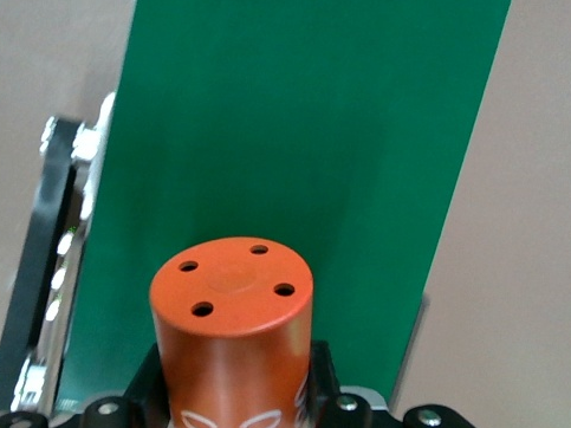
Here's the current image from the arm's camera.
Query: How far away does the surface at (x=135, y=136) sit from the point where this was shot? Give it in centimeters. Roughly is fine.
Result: 17
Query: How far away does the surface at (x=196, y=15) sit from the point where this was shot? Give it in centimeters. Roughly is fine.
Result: 17
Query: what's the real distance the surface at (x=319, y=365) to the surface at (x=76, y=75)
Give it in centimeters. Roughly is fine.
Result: 18
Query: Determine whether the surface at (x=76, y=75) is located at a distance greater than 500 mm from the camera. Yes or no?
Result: No
